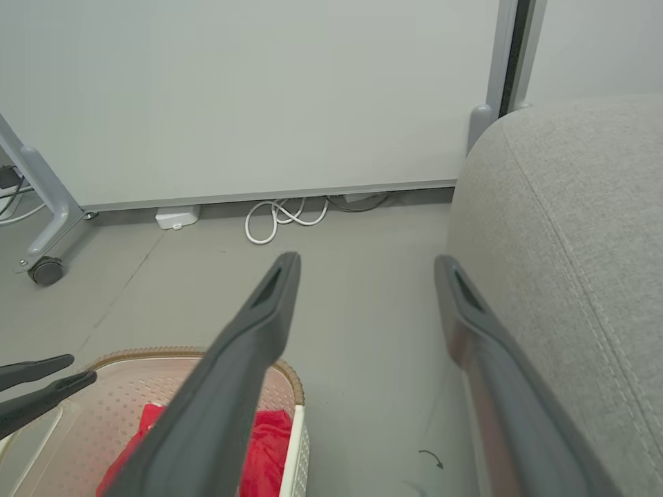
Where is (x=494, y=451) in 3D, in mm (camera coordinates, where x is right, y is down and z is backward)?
(30, 38, -59)

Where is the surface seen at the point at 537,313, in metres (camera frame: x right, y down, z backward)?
(0.132, 0.042, -0.204)

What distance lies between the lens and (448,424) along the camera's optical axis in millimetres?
443

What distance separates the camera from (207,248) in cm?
80.2

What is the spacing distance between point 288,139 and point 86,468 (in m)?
0.597

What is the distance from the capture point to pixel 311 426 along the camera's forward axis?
478mm

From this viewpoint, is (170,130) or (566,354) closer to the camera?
(566,354)

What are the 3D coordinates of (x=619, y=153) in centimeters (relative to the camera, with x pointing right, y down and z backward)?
(22.7, -7.5, -23.7)

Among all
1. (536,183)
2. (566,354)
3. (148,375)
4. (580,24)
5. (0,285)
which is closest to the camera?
(566,354)

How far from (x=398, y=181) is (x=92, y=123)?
0.639 m

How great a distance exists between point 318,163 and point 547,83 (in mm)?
467

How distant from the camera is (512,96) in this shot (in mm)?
595

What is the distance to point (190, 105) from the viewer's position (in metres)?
0.669

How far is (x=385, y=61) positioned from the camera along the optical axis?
578 mm

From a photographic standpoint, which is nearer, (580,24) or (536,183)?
(536,183)

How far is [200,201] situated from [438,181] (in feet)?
1.825

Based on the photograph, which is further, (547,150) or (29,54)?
(29,54)

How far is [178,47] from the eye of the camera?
1.965 feet

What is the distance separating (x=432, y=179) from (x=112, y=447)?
708 mm

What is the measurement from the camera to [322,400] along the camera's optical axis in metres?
0.501

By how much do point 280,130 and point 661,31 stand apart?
27.44 inches

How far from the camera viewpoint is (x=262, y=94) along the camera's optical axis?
64.2cm

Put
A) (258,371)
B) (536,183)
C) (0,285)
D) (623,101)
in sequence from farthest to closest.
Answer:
(0,285)
(623,101)
(536,183)
(258,371)
